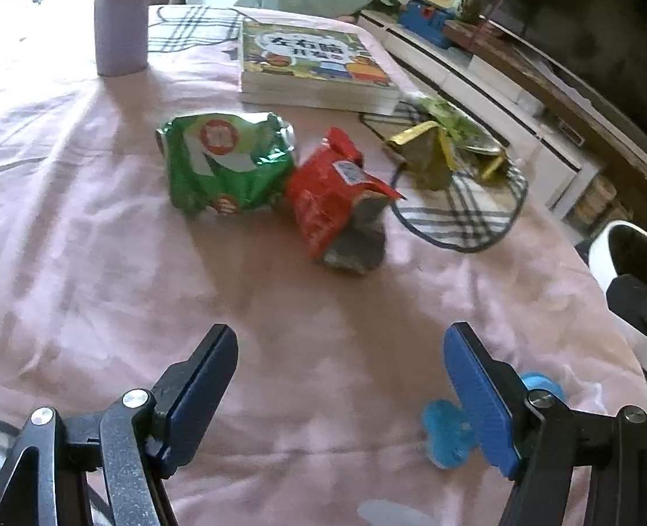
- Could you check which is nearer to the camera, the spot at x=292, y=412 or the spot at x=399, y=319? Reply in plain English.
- From the camera's viewpoint, the closer of the spot at x=292, y=412 and the spot at x=399, y=319 is the spot at x=292, y=412.
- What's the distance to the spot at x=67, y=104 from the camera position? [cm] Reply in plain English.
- In camera coordinates, the spot at x=67, y=104 has a depth of 24.3 cm.
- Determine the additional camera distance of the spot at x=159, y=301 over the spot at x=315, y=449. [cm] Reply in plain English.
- How much farther the spot at x=159, y=301 is than the spot at x=315, y=449 from the camera: 2.5 cm.
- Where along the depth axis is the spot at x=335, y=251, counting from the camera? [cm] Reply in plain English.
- The depth of the spot at x=335, y=251 is 18.6 cm.
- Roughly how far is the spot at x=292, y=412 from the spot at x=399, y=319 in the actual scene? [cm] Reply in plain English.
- Between the spot at x=292, y=412 and the spot at x=399, y=319, the distance is 8.2 cm.
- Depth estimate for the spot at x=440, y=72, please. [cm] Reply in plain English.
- From the lens, the spot at x=440, y=72 is about 114.5 cm away.
